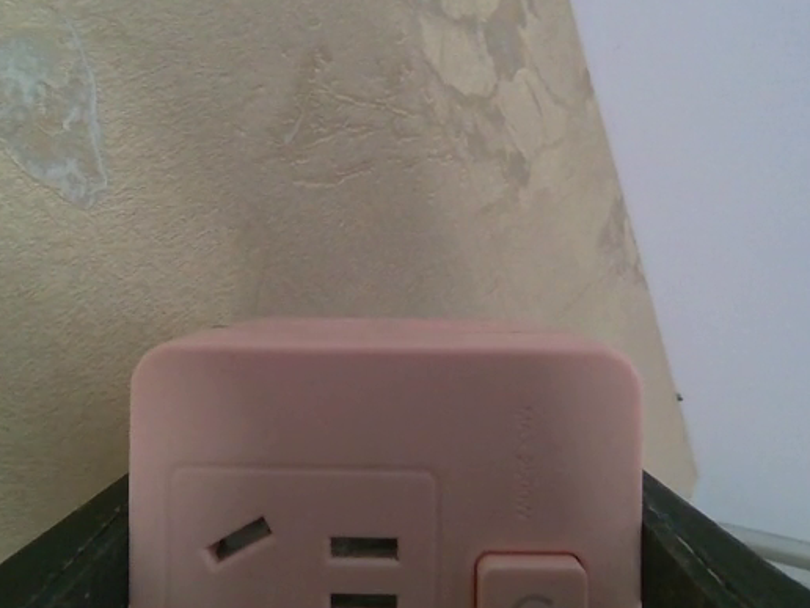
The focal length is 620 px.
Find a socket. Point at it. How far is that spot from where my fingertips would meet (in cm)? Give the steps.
Where the fingertips would meet: at (384, 490), depth ≈ 9.6 cm
Socket: at (357, 487), depth ≈ 6.7 cm
Ahead = object depth − fingertip depth = 6.7 − 9.6 = -2.9 cm
Right of the fingertips ≈ -0.3 cm
Down from the fingertips ≈ -1.0 cm
Distance = √(ahead² + right² + down²) = √((-2.9)² + (-0.3)² + (-1.0)²) = 3.1 cm
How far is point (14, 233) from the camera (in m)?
0.104
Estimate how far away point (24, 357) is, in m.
0.105
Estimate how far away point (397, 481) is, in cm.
6.7
